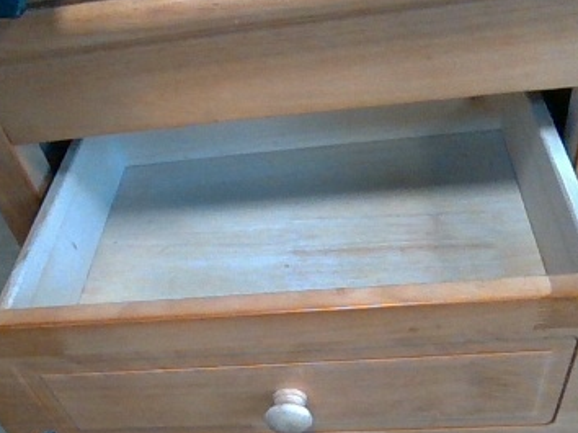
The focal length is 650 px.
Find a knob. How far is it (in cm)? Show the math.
Position in the image: (289, 417)
Edges: (268, 411), (309, 411)
Size in pixels = 309 − 268 = 41 px
True size ≈ 2.1 cm
Depth = focal length × true size / size in pixels = 650 × 2.1 / 41 = 33.3 cm
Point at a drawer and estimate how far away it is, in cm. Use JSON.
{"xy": [312, 345], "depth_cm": 31.8}
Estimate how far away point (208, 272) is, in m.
0.482
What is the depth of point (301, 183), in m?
0.534
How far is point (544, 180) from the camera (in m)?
0.415
